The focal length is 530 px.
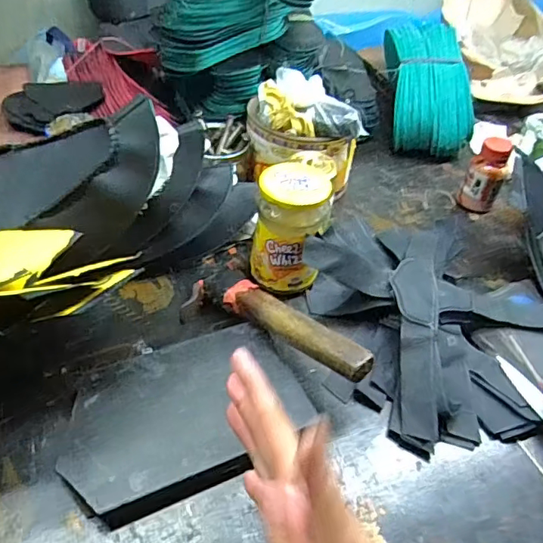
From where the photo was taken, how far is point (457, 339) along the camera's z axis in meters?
0.533

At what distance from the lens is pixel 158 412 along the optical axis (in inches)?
17.92

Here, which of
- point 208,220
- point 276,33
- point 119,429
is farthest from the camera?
point 276,33

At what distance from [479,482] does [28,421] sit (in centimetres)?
40.0

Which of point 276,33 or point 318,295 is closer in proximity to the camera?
point 318,295

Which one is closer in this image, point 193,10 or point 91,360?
point 91,360

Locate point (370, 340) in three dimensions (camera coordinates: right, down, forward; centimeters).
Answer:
(10.5, 7.3, 55.6)

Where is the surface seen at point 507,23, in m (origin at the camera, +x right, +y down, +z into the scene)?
(0.502, -0.528, 1.120)

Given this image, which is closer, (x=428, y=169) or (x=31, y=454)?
(x=31, y=454)

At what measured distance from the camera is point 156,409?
45.7 cm

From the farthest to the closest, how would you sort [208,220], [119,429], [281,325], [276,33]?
1. [276,33]
2. [208,220]
3. [281,325]
4. [119,429]

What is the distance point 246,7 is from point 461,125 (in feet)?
1.181

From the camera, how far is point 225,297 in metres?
0.539

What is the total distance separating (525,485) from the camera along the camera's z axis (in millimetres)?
461

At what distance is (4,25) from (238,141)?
0.899 m

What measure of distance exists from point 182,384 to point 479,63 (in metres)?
0.818

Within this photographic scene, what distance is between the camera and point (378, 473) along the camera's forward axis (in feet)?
1.492

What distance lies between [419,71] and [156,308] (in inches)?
22.25

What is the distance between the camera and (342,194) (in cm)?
73.8

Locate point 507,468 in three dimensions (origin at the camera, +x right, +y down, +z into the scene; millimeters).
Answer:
(211, 176, 470)

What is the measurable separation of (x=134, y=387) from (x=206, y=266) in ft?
0.516

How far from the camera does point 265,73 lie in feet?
2.349

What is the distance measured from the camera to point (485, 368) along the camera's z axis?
0.521 metres
